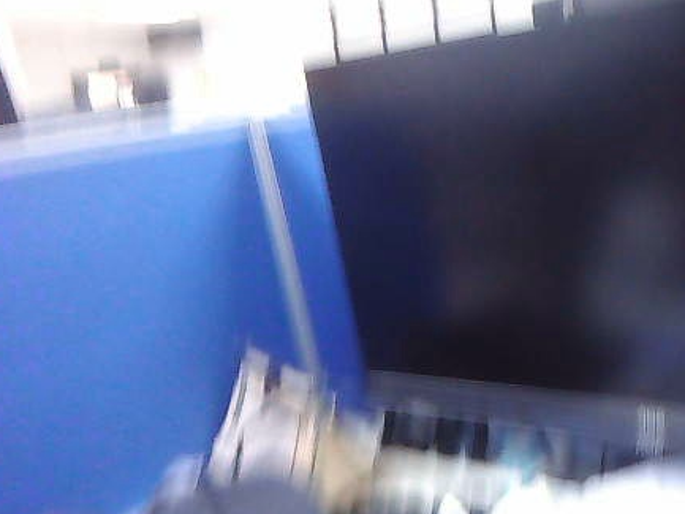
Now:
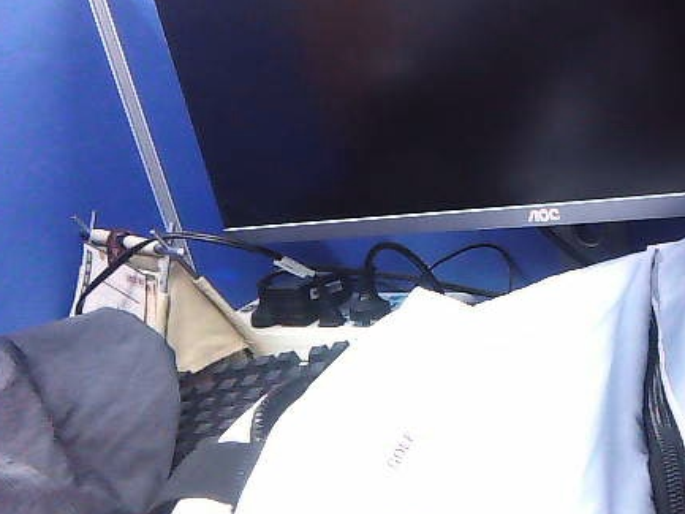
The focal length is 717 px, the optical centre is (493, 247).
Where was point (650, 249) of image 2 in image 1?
out of view
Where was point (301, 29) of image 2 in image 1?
[450, 240]
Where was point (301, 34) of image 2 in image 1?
[450, 244]
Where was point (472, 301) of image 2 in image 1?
[570, 451]
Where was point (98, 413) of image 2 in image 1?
out of view
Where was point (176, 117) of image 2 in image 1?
[318, 254]
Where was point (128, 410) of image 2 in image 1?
out of view
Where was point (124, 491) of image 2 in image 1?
out of view
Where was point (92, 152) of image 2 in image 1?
[248, 283]
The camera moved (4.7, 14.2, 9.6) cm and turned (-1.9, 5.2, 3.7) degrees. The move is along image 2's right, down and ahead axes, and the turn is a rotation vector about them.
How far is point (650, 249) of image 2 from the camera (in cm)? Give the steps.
Match in image 1: out of view, so can't triangulate
Depth by eye ≈ 46.0 cm
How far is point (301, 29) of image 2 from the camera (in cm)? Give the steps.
Match in image 1: (450, 240)
Lens distortion: small
Corrected for the turn = (450, 240) rotated by (1.9, -5.2, -3.7) degrees = (383, 221)
Parallax in y = 221 − 29 = 192 px
Pixels from centre = 221 − 247 = -26 px
Depth = (focal length × move down − pixels from centre × move ahead) ÷ parallax = (717 × 14.2 − (-26) × 9.6) ÷ 192 = (10181.4 − (-249.6)) ÷ 192 = 10431 ÷ 192 = 54.3 cm
